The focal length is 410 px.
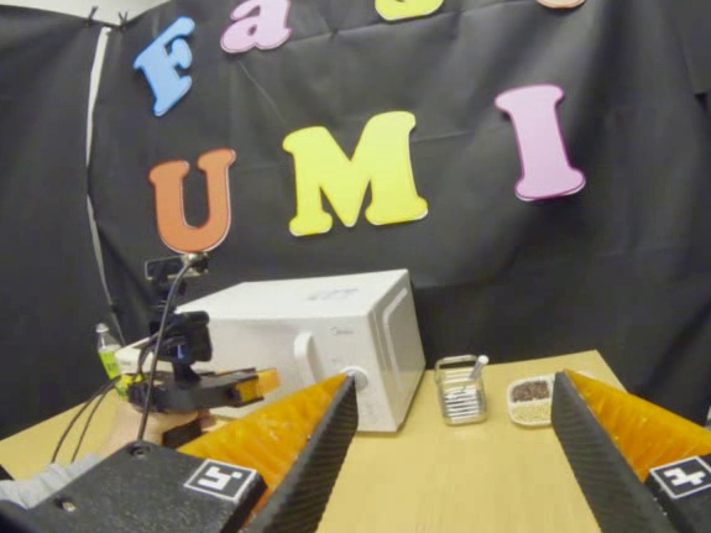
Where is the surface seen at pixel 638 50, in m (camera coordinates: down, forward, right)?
(-0.561, 0.606, 0.628)

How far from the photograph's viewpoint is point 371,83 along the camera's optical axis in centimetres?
85.9

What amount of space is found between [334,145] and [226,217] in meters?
0.349

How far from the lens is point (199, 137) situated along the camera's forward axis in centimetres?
97.7

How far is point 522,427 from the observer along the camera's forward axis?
21.20 inches

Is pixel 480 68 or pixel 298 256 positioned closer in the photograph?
pixel 480 68

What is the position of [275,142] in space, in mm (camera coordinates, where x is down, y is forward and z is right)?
(-342, 942, -213)

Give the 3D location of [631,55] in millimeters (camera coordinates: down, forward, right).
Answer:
(-546, 619, 609)

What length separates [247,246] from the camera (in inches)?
39.12

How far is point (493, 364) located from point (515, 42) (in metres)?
0.851

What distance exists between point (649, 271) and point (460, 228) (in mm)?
449

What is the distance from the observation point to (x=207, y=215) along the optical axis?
39.57 inches

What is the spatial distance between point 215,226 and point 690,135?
1192 mm

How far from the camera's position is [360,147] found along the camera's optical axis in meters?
0.888

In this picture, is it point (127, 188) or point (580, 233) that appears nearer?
point (580, 233)

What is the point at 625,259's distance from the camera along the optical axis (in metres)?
0.718

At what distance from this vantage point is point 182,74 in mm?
952

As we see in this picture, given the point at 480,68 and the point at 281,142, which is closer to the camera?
the point at 480,68

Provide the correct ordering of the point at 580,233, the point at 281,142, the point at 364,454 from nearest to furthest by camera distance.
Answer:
the point at 364,454 < the point at 580,233 < the point at 281,142

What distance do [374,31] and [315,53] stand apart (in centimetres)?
16.3

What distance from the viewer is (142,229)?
103.0 cm

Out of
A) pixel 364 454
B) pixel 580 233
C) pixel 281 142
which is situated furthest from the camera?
pixel 281 142

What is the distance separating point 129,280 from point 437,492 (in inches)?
40.44
